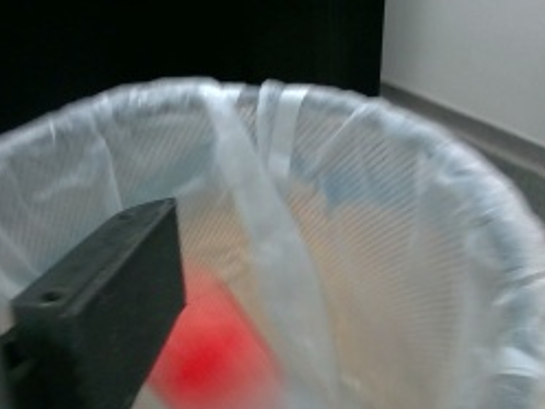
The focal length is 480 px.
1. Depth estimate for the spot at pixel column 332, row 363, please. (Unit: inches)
13
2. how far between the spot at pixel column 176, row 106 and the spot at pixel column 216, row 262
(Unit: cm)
11
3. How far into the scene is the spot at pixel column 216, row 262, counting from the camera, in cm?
32
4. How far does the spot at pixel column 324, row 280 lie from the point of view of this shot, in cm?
30
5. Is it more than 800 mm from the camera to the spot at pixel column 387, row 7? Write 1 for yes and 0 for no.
1
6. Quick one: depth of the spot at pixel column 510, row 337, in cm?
13
